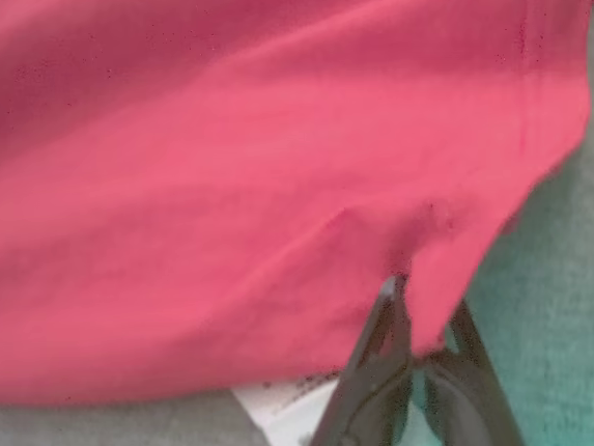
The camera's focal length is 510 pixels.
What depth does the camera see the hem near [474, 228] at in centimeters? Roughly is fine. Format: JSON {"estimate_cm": 9}
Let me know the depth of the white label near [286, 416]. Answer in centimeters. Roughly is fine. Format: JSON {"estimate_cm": 10}
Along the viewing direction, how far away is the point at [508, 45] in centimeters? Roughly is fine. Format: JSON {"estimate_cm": 13}
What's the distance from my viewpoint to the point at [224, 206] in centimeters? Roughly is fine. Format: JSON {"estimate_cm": 13}
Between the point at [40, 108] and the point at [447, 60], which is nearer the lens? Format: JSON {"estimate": "point at [447, 60]"}
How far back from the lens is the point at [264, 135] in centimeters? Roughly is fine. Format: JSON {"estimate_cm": 14}
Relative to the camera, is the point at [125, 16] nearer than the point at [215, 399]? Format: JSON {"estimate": false}
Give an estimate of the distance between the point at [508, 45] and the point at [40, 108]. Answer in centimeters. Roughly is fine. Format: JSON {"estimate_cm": 13}
